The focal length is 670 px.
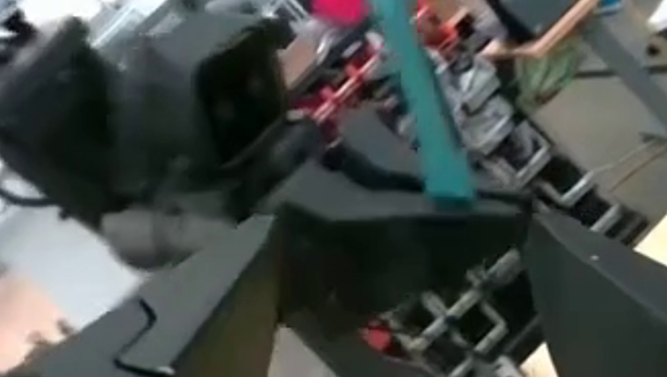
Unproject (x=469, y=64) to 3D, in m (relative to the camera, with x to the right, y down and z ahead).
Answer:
(0.440, -0.401, 2.113)

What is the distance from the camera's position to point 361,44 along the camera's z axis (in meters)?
2.082

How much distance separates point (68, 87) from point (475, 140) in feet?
6.456

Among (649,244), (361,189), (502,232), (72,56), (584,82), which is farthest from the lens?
(584,82)

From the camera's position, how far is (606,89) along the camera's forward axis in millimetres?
3376

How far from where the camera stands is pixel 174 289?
78 mm

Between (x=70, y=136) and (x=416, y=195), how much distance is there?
0.141 m

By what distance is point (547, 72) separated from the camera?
3.813 m

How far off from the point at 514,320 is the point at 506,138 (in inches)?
22.73

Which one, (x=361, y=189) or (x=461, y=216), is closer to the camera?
(x=461, y=216)

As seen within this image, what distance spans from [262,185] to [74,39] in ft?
0.319

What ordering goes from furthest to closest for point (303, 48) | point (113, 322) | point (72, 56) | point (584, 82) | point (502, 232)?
point (584, 82)
point (303, 48)
point (72, 56)
point (502, 232)
point (113, 322)

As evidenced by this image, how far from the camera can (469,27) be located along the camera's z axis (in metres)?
2.212

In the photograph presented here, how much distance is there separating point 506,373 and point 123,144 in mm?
549

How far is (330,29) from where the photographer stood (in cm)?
210.7

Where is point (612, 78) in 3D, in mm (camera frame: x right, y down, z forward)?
(1457, -572, 3403)

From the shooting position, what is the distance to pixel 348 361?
0.562 metres

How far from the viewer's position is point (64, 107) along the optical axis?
0.259 m

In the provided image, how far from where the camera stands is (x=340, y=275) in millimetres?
231

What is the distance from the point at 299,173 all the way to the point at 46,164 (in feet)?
0.347

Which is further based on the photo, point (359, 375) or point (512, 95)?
point (512, 95)

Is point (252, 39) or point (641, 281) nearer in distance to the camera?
point (641, 281)

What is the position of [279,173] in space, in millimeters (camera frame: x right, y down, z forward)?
(-20, -6, 247)
